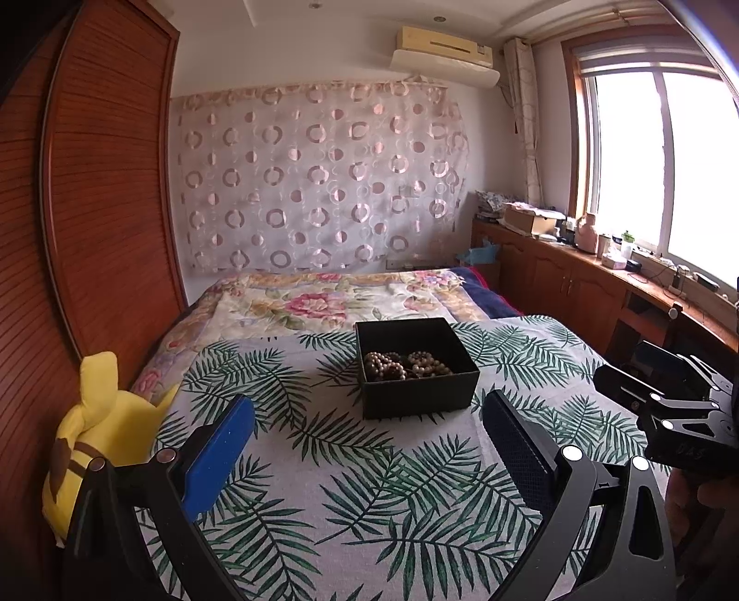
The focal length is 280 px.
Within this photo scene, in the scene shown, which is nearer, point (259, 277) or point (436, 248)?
point (259, 277)

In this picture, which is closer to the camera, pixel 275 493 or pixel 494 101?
pixel 275 493

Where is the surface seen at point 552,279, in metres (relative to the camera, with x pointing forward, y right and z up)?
(1.417, 1.080, 0.211)

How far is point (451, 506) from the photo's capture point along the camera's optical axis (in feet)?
0.662

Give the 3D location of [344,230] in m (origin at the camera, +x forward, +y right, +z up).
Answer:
(2.094, -0.185, 0.640)

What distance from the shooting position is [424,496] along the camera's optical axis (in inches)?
8.39

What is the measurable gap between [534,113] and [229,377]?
2.508 metres

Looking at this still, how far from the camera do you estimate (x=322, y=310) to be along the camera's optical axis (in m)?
1.174

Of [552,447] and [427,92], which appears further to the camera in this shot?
[427,92]

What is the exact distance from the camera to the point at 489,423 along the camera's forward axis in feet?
0.329

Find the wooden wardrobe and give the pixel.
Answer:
(93, 208)

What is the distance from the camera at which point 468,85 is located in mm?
1675

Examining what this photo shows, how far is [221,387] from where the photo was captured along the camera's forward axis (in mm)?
338

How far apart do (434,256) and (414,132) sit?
102.3 centimetres

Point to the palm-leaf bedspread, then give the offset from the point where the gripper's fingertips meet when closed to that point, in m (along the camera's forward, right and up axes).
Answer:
(370,509), offset (0.073, 0.001, -0.133)

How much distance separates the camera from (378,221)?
2108mm

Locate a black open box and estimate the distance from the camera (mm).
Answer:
[418,393], 288 mm

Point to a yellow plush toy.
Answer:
(93, 444)

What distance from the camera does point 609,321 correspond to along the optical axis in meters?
1.029

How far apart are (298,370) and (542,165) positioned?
2343 mm

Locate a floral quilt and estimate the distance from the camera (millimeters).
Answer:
(324, 301), 1271 millimeters

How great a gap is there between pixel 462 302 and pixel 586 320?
28.82 inches
